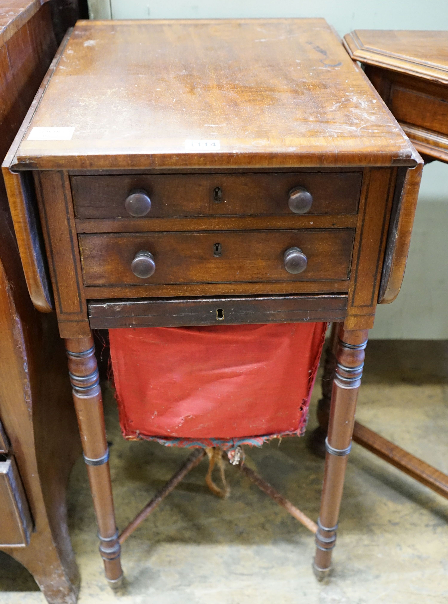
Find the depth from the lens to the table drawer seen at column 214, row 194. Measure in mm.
approx. 1080 millimetres
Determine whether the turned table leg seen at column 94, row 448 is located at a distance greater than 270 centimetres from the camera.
nope
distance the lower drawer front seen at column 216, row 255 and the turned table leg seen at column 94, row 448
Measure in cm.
approx. 35.9 centimetres
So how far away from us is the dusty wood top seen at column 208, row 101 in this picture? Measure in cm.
approx. 113.8 centimetres
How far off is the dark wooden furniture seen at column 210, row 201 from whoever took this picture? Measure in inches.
approx. 42.7 inches
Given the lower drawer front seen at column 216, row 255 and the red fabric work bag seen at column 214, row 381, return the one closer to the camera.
the lower drawer front
